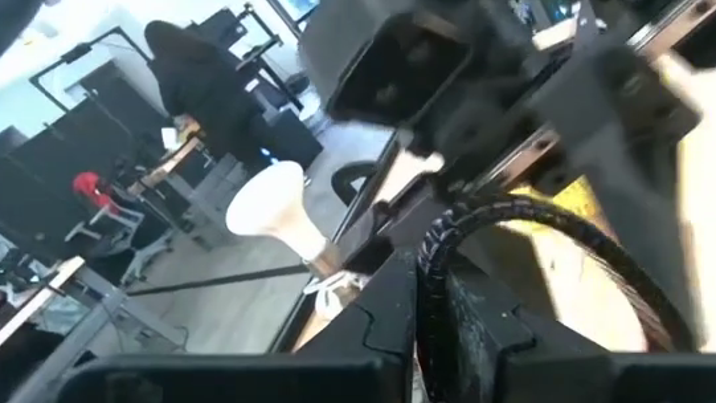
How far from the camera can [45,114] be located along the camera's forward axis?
3.657m

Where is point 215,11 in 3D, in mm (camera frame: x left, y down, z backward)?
(1424, -1900, -4326)

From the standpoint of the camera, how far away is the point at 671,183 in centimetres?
12.4

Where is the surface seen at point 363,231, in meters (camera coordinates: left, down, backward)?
(-0.003, 0.013, -0.190)

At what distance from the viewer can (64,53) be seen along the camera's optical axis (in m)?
3.703

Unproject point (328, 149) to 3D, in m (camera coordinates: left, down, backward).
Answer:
(0.257, -0.472, -3.887)

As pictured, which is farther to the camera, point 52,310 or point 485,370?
point 52,310

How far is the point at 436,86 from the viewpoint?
0.152 m

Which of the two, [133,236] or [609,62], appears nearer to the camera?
[609,62]

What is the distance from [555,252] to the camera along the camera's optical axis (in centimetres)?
36.4

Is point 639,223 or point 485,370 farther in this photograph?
point 639,223

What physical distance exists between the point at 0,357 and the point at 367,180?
7.934 feet

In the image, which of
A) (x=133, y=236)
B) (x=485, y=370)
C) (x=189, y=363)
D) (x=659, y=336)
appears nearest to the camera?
(x=189, y=363)

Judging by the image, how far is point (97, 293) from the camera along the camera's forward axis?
2.713 meters

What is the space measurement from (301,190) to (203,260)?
3.777m

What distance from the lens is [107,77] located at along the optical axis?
3860mm

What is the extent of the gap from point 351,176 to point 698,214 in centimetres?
49.0

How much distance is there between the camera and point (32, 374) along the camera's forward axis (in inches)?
86.36

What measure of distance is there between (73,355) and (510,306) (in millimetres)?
2907

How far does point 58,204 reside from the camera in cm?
369.1

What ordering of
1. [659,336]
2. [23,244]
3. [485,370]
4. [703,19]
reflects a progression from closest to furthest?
[485,370], [659,336], [703,19], [23,244]

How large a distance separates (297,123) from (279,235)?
3.486 metres

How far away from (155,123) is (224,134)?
2.831 feet
